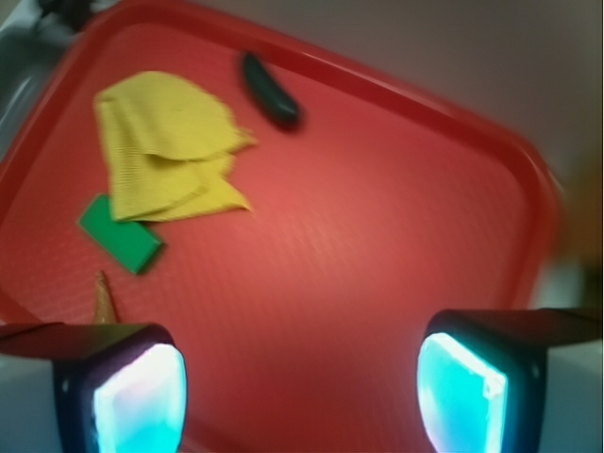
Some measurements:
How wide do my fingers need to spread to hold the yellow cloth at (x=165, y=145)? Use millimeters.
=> 111 mm
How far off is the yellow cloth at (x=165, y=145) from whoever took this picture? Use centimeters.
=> 23 cm
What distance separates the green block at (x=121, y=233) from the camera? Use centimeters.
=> 22 cm
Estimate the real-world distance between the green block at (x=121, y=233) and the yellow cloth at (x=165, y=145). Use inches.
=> 3 in
